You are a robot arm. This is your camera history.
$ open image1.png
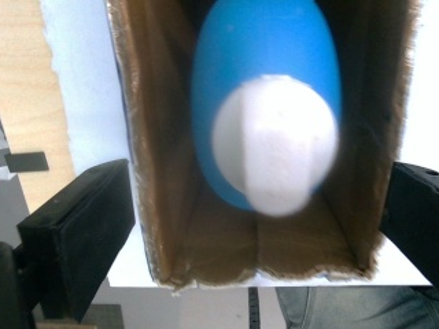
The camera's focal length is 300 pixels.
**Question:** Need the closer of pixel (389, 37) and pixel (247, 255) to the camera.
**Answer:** Pixel (389, 37)

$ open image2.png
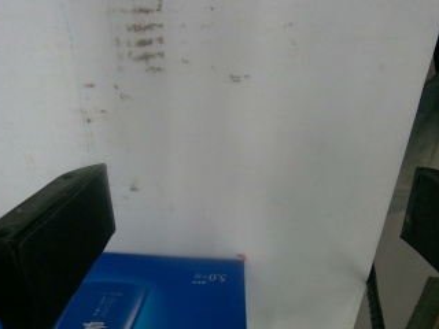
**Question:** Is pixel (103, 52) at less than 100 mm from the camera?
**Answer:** No

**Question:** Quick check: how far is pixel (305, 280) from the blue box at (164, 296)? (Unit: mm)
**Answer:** 158 mm

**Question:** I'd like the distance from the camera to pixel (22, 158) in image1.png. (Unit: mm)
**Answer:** 326 mm

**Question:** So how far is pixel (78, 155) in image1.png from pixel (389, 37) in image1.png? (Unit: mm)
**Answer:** 288 mm

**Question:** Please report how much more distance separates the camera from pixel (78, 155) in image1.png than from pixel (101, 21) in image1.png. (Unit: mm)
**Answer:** 44 mm

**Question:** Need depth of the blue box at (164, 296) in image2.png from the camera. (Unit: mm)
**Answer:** 275 mm

